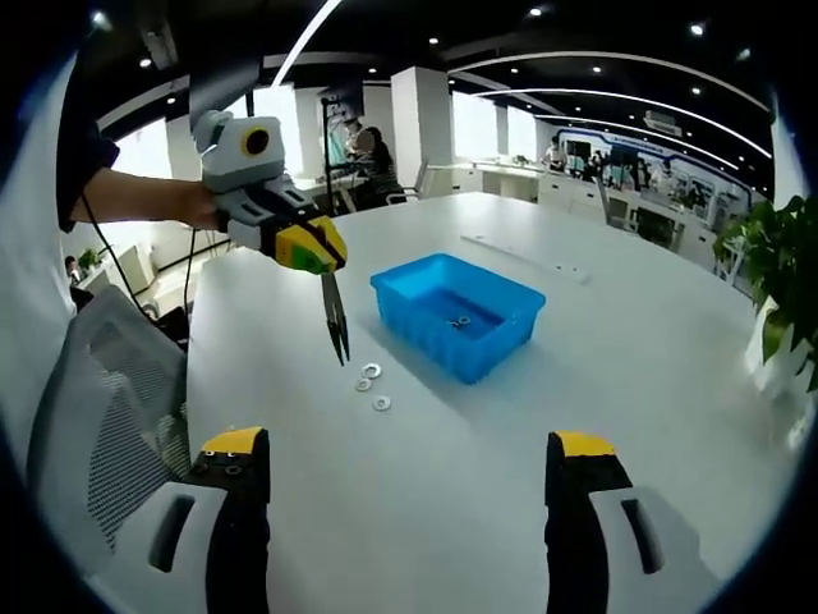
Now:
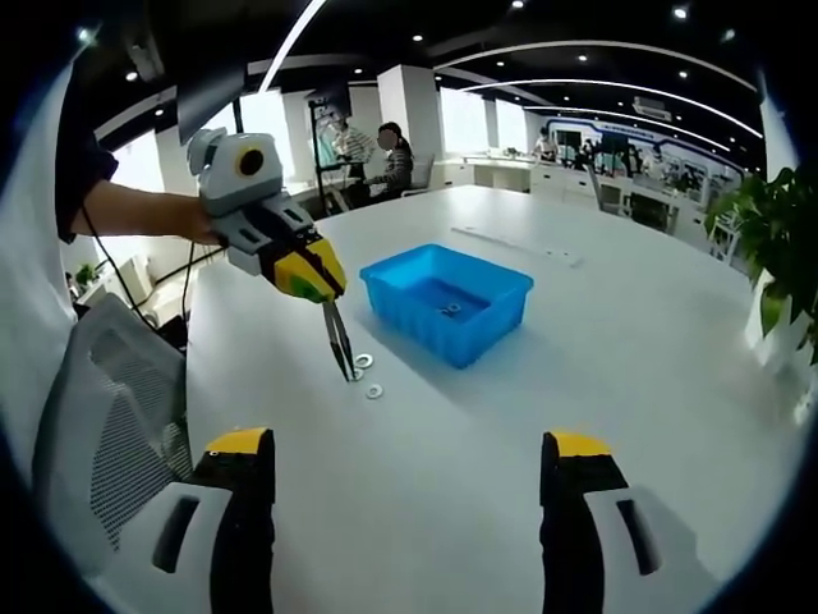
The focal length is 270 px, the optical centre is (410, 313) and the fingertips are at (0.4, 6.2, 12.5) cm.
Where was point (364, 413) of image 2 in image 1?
[371, 424]
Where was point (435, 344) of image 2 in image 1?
[444, 358]
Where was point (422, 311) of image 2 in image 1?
[432, 323]
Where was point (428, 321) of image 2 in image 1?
[438, 334]
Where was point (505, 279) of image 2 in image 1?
[518, 295]
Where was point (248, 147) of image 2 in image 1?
[255, 128]
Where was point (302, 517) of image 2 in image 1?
[295, 521]
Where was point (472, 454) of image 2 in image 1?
[478, 470]
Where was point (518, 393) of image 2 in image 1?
[525, 410]
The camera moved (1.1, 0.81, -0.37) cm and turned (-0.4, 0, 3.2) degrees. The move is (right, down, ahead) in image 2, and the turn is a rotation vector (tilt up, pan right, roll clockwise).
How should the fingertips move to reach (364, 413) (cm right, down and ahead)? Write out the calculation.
In image 1: (371, 424)
Lens distortion: small
Without the rotation = (371, 424) rotated by (0.4, 0, -3.2) degrees = (377, 424)
Parallax in x = 377 - 364 = 13 px
Pixels from centre = 377 - 410 = -33 px
Depth = (focal length * move right - pixels from centre * move ahead) / parallax = (270 * 1.1 - (-33) * (-0.37)) / 13 = (297 - 12.21) / 13 = 284.79 / 13 = 21.9 cm
Right of the camera ≈ -3.9 cm
Down from the camera ≈ 8.6 cm
From the fingertips = (right, down, depth) - fingertips = (-3.9, 8.6, 21.9) - (0.4, 6.2, 12.5) = (-4.3, 2.4, 9.4) cm
Is that point where the fingertips would close? no
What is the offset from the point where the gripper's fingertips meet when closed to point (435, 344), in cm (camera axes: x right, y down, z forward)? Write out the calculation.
In image 1: (444, 358)
Lens distortion: too large to triangulate
Estimated depth ≈ 25.5 cm
Right of the camera = (x - centre x) * depth / focal length = (435 - 410) * 25.5 / 270 = 2.4 cm
Down from the camera = (y - centre y) * depth / focal length = (344 - 313) * 25.5 / 270 = 2.9 cm
From the fingertips = (right, down, depth) - fingertips = (2.4, 2.9, 25.5) - (0.4, 6.2, 12.5) = (2.0, -3.3, 13.0) cm
Is that point where the fingertips would close? no
